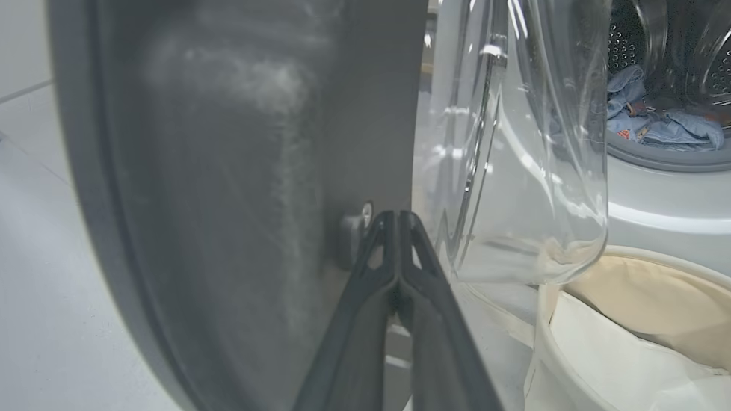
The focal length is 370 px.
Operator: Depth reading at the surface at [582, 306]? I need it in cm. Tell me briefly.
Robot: Maybe 53.7 cm.
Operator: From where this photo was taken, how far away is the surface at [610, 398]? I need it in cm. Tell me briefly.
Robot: 46.4 cm.
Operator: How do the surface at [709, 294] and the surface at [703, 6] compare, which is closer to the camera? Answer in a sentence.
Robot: The nearer one is the surface at [709, 294].
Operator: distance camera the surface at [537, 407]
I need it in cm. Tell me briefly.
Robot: Depth: 45.2 cm.
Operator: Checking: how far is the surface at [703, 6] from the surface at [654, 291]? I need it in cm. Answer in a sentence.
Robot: My estimate is 55.3 cm.
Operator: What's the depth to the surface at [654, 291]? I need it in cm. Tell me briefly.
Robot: Roughly 48.6 cm from the viewpoint.
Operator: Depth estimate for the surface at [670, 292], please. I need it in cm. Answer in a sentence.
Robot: Its depth is about 47.3 cm.
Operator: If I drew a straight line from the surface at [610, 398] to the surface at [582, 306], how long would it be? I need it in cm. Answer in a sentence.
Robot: That's roughly 13.3 cm.
